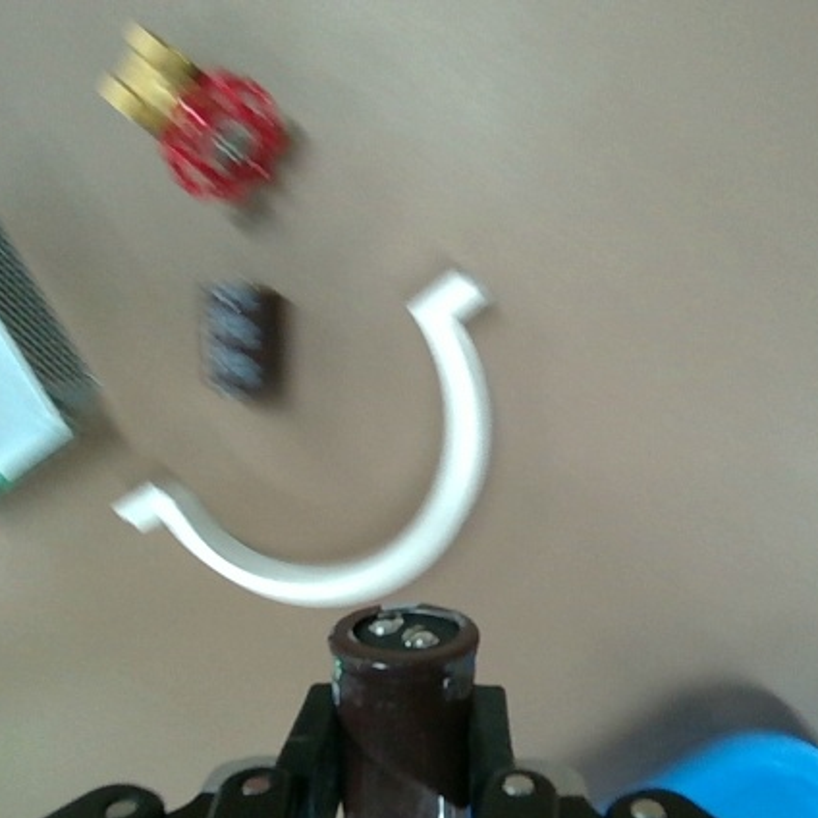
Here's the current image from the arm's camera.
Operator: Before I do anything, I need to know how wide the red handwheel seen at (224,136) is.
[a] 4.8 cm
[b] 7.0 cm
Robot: [a]
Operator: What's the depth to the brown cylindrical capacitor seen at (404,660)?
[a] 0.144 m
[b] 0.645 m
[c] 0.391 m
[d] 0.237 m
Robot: [a]
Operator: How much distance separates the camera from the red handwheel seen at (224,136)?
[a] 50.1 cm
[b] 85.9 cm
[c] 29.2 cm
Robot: [c]
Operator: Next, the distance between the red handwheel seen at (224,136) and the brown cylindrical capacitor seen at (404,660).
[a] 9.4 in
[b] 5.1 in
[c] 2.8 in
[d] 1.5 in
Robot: [a]
